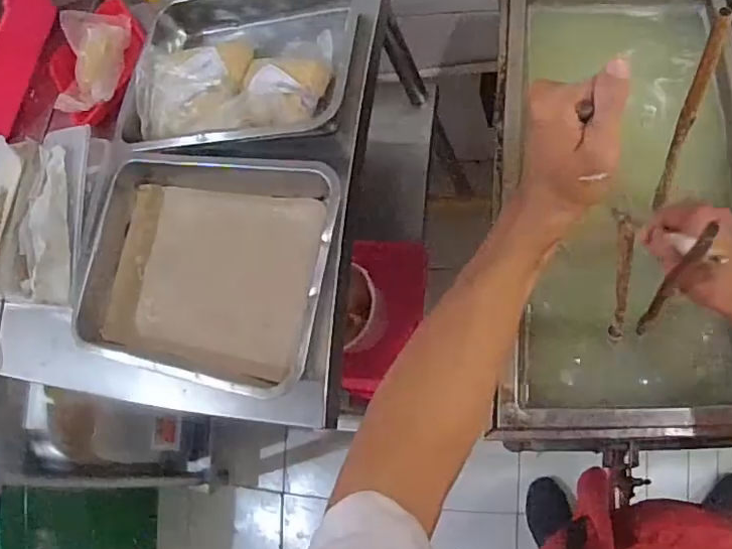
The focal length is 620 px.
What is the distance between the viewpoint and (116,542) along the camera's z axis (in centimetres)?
143.8

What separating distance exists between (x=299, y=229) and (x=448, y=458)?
423 mm

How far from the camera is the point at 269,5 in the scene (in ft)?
2.756

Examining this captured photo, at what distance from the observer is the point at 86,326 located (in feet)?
2.620

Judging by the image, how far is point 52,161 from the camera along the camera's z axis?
0.802 meters

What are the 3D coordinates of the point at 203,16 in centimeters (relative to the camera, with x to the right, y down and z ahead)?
(-28.4, -40.8, 93.0)

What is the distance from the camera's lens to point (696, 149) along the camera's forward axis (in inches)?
26.29

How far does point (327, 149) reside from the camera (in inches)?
29.72

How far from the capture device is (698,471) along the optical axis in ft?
3.981

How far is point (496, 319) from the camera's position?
1.292ft

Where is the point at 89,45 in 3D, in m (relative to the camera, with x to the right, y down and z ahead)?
(-0.463, -0.349, 0.878)

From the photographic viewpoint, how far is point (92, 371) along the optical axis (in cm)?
76.0

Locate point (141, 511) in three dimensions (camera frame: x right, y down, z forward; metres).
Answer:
(-0.623, 0.613, 1.483)
